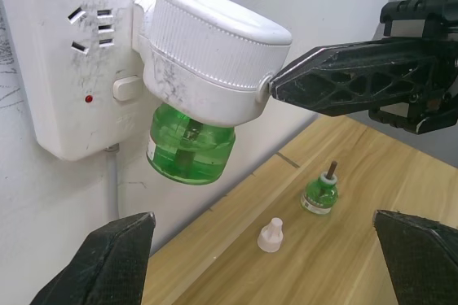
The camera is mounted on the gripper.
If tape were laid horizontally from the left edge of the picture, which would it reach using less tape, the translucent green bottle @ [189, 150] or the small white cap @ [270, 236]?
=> the translucent green bottle
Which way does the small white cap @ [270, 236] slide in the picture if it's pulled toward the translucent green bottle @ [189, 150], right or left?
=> left
